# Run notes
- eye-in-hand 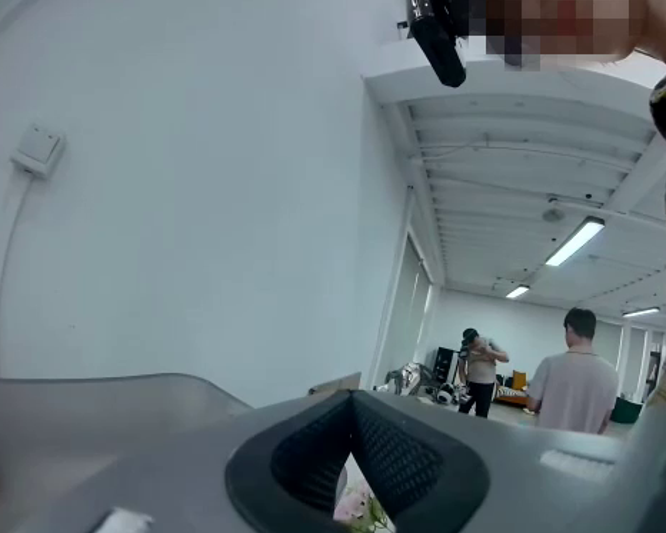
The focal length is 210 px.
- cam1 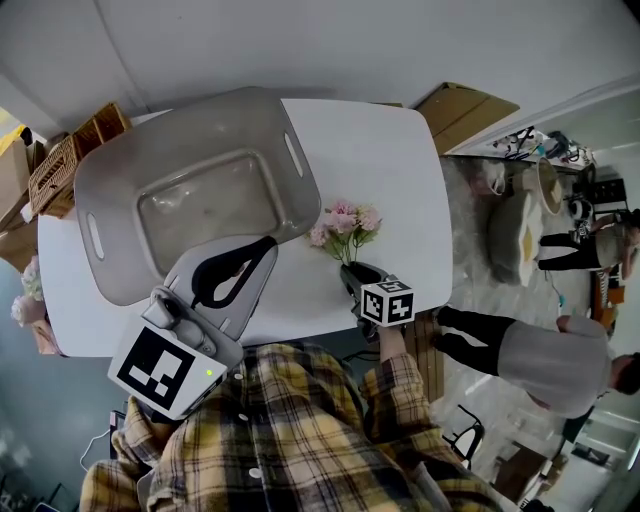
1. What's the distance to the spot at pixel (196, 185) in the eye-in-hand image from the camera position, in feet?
Looks like 1.6 feet.
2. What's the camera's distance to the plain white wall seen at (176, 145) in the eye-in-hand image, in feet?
Estimated at 1.4 feet.
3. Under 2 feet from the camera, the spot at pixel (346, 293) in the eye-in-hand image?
no
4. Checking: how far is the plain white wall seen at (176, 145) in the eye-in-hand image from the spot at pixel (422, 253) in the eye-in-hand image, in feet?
Around 11.0 feet.
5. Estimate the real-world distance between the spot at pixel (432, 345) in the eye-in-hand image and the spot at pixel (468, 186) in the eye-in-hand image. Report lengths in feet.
Roughly 11.5 feet in a straight line.
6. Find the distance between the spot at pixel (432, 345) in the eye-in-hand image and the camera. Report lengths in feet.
It's about 13.8 feet away.
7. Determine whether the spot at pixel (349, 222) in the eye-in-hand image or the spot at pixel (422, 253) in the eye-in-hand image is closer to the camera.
Going with the spot at pixel (349, 222) in the eye-in-hand image.
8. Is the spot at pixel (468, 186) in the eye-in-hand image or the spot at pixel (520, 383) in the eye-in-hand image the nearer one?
Should be the spot at pixel (468, 186) in the eye-in-hand image.
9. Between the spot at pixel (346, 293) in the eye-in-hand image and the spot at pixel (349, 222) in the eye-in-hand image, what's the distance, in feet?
1.2 feet or so.
